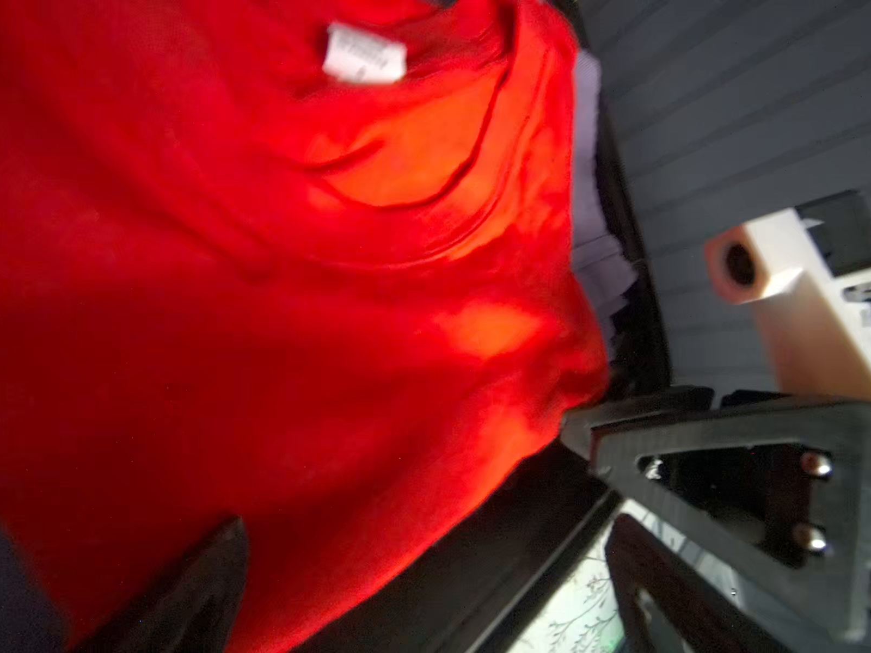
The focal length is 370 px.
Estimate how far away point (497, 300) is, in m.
0.163
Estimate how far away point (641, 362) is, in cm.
26.0
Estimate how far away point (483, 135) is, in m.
0.172
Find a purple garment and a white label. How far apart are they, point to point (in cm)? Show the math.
Purple garment: pixel (605, 273), depth ≈ 23.9 cm
White label: pixel (366, 60), depth ≈ 12.9 cm
Offset across the image ≈ 14.9 cm
Depth offset = 23.9 - 12.9 = 11.0 cm
Total distance = sqrt(offset across the image^2 + depth offset^2) = sqrt(14.9^2 + 11.0^2) = 18.5 cm
